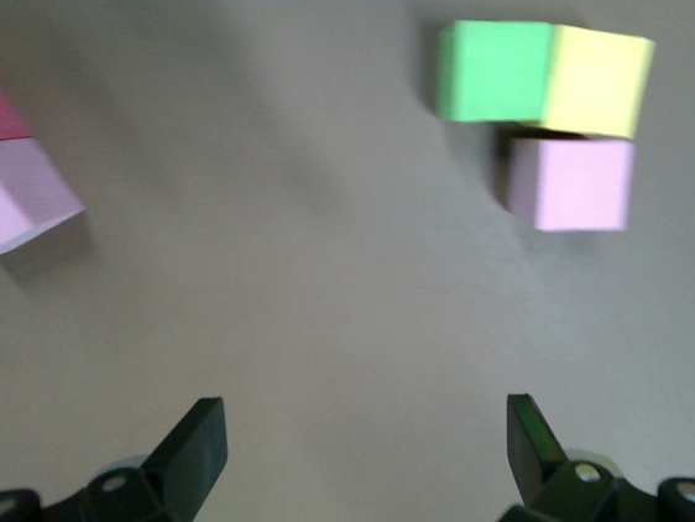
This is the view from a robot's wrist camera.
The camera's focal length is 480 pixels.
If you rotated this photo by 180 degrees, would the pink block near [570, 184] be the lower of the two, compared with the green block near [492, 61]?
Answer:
no
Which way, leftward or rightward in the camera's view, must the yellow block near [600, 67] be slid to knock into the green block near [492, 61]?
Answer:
leftward
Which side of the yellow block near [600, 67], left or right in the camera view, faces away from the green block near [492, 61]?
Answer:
right
